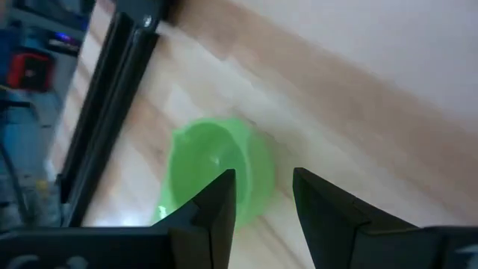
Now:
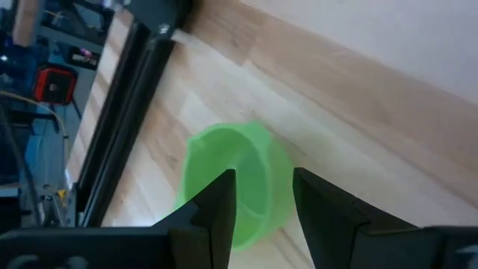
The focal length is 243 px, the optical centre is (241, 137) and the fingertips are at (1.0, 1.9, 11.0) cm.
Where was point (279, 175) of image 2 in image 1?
[259, 167]
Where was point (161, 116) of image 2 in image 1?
[146, 109]
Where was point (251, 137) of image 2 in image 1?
[233, 132]
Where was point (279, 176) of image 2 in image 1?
[259, 168]
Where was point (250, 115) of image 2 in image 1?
[232, 109]
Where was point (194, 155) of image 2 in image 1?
[179, 147]
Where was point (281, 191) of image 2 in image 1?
[260, 183]
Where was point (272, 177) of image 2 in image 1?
[252, 170]
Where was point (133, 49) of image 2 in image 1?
[116, 40]
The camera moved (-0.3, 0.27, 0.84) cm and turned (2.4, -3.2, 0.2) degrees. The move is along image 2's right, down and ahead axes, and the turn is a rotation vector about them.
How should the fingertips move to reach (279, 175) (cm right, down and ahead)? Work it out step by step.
Same point in image 1: (259, 167)
Lens distortion: small
Corrected for the turn = (259, 167) rotated by (-2.4, 3.2, -0.2) degrees = (273, 178)
Disparity in x = 273 − 279 = -6 px, too small to triangulate
Estimated depth ≈ 14.7 cm
Right of the camera = (x − centre x) × depth / focal length = (279 − 241) × 14.7 / 243 = 2.3 cm
Down from the camera = (y − centre y) × depth / focal length = (175 − 137) × 14.7 / 243 = 2.3 cm
Offset = (right, down, depth) − fingertips = (2.3, 2.3, 14.7) − (1.0, 1.9, 11.0) = (1.3, 0.4, 3.7) cm
Between the fingers? no
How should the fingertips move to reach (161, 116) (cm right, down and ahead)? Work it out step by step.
Same point in image 1: (146, 109)
Lens distortion: small
Corrected for the turn = (146, 109) rotated by (-2.4, 3.2, -0.2) degrees = (162, 120)
Disparity in y = 120 − 116 = 4 px, too small to triangulate
Estimated depth ≈ 26.3 cm
Right of the camera = (x − centre x) × depth / focal length = (161 − 241) × 26.3 / 243 = -8.7 cm
Down from the camera = (y − centre y) × depth / focal length = (116 − 137) × 26.3 / 243 = -2.3 cm
Offset = (right, down, depth) − fingertips = (-8.7, -2.3, 26.3) − (1.0, 1.9, 11.0) = (-9.7, -4.2, 15.3) cm
Between the fingers? no
